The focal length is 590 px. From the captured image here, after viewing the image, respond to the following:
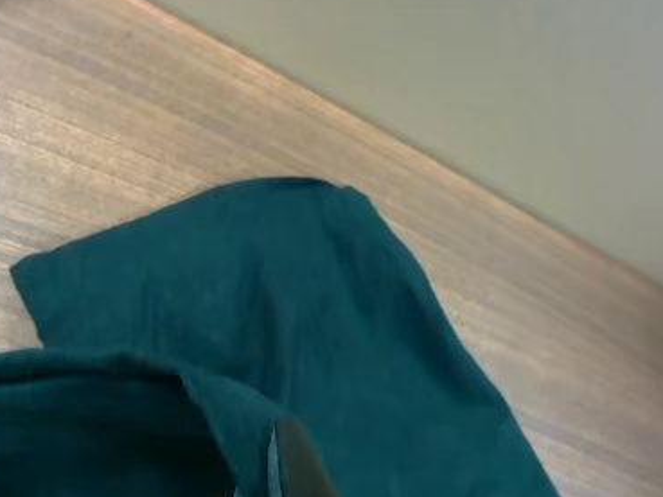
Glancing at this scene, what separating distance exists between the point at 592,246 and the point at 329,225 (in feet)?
1.120

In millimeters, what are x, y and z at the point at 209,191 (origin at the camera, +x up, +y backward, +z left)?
(40, -402, 86)

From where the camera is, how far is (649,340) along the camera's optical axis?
647 mm

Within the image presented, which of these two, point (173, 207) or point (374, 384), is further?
point (374, 384)

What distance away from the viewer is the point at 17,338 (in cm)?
28.9

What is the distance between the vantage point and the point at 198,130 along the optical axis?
420 mm

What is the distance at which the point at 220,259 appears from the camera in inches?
15.79

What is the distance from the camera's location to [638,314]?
655mm

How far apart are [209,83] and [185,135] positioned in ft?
0.195

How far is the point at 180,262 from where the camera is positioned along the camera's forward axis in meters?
0.379

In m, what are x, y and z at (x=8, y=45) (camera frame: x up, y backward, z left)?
(0.134, -0.358, 0.212)

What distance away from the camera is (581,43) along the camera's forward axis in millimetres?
445

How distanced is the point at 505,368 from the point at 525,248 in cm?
14.4

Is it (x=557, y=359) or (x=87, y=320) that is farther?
(x=557, y=359)

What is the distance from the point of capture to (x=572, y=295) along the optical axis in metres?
0.602

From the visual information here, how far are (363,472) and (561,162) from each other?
13.19 inches

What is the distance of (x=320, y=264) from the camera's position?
45.8 cm

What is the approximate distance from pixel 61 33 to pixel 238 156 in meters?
0.151

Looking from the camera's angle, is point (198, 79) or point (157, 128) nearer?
point (157, 128)

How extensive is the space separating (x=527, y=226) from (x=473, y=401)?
20.6cm

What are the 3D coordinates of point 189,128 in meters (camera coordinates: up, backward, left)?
(0.088, -0.415, 0.104)

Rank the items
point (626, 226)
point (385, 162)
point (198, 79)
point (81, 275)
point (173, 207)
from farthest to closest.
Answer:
point (626, 226)
point (385, 162)
point (198, 79)
point (173, 207)
point (81, 275)

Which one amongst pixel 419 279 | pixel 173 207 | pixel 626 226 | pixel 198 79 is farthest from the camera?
pixel 626 226
